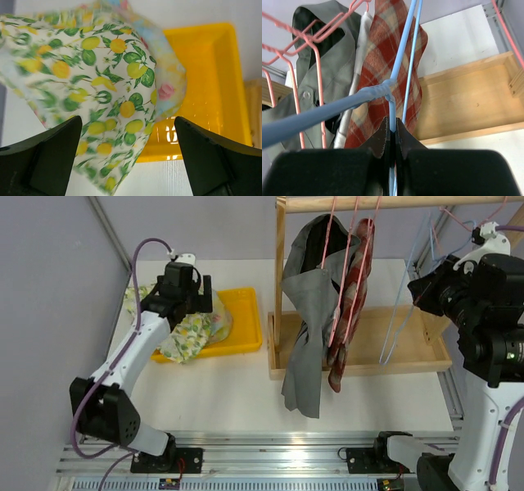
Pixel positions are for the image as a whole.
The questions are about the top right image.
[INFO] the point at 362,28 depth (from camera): 30.9 centimeters
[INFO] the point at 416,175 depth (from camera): 3.1 centimeters
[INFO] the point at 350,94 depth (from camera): 28.8 centimeters
